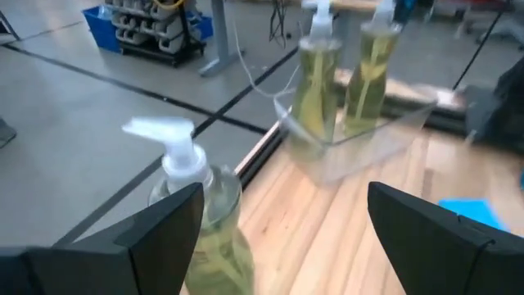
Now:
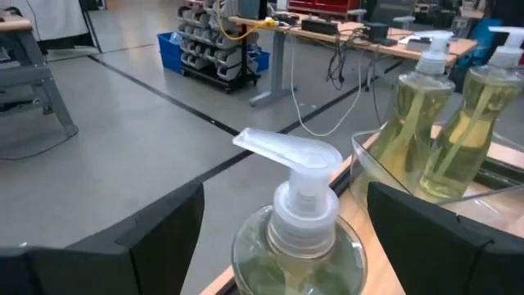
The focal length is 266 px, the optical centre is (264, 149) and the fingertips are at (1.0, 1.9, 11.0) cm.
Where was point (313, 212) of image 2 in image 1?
[189, 165]
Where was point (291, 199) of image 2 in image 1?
[173, 162]
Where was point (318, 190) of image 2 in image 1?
[188, 151]
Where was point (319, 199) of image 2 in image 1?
[190, 156]
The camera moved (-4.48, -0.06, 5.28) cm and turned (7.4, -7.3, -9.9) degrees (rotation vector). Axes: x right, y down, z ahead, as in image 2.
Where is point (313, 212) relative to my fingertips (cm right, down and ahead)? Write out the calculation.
Same point in image 1: (189, 165)
Lens distortion: small
Without the rotation = (189, 165) rotated by (-7.4, 7.3, 9.9) degrees = (219, 189)
Shift in x = 219 - 313 = -94 px
Pixels from centre = 219 - 264 = -45 px
Depth = (focal length * move right - pixels from centre * move ahead) / shift = (266 * (-4.48) - (-45) * 5.28) / (-94) = (-1191.68 - (-237.6)) / (-94) = -954.08 / (-94) = 10.1 cm
Right of the camera = (x - centre x) * depth / focal length = (313 - 264) * 10.1 / 266 = 1.9 cm
Down from the camera = (y - centre y) * depth / focal length = (212 - 149) * 10.1 / 266 = 2.4 cm
Offset = (right, down, depth) - fingertips = (1.9, 2.4, 10.1) - (1.0, 1.9, 11.0) = (0.9, 0.5, -0.9) cm
Between the fingers? yes
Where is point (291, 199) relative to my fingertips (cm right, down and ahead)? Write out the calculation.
Same point in image 1: (173, 162)
Lens distortion: small
Without the rotation = (173, 162) rotated by (-7.4, 7.3, 9.9) degrees = (205, 183)
Shift in x = 205 - 291 = -86 px
Pixels from centre = 205 - 264 = -59 px
Depth = (focal length * move right - pixels from centre * move ahead) / shift = (266 * (-4.48) - (-59) * 5.28) / (-86) = (-1191.68 - (-311.52)) / (-86) = -880.16 / (-86) = 10.2 cm
Right of the camera = (x - centre x) * depth / focal length = (291 - 264) * 10.2 / 266 = 1.0 cm
Down from the camera = (y - centre y) * depth / focal length = (199 - 149) * 10.2 / 266 = 1.9 cm
Offset = (right, down, depth) - fingertips = (1.0, 1.9, 10.2) - (1.0, 1.9, 11.0) = (0.0, 0.0, -0.8) cm
Between the fingers? yes
